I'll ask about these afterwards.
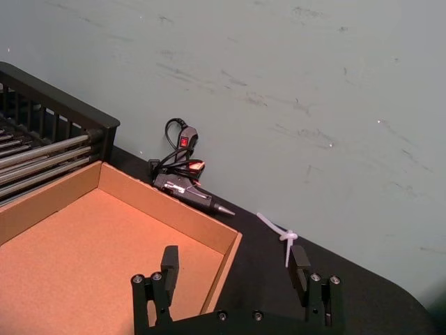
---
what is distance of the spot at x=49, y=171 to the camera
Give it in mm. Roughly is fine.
around 284 mm
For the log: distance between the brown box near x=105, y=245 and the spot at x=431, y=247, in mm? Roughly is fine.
around 422 mm
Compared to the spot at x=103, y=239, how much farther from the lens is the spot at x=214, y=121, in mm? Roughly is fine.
around 108 mm
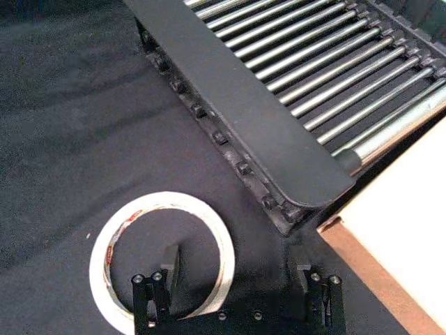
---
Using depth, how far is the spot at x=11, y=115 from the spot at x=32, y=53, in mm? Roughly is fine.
around 77 mm
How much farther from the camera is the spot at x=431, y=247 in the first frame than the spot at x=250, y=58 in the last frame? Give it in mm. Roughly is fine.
116 mm
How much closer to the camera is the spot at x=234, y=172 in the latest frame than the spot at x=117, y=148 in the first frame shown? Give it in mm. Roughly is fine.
256 mm
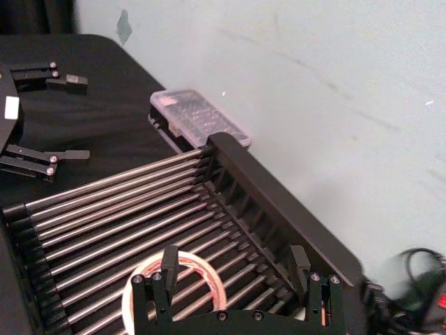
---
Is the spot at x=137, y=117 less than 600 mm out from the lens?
yep
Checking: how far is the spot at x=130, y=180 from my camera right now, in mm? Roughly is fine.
around 285 mm
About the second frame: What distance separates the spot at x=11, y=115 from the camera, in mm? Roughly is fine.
around 238 mm
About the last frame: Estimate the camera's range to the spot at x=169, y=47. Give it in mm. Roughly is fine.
around 516 mm
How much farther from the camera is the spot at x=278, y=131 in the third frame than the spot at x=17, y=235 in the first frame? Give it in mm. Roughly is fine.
120 mm
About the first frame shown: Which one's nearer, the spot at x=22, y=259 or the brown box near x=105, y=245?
the spot at x=22, y=259
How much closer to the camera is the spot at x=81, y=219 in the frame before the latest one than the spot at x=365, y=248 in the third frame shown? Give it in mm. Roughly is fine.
139 mm
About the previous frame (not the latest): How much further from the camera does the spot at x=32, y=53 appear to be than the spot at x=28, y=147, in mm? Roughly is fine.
around 48 mm
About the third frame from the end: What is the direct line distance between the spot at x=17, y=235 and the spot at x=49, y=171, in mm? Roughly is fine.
around 67 mm
